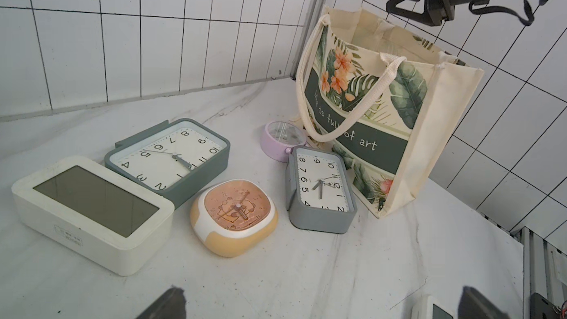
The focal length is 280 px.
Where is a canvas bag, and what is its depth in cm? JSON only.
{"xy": [389, 109], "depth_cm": 42.5}
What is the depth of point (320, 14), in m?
0.805
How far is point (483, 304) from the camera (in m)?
0.082
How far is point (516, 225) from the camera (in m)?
0.640
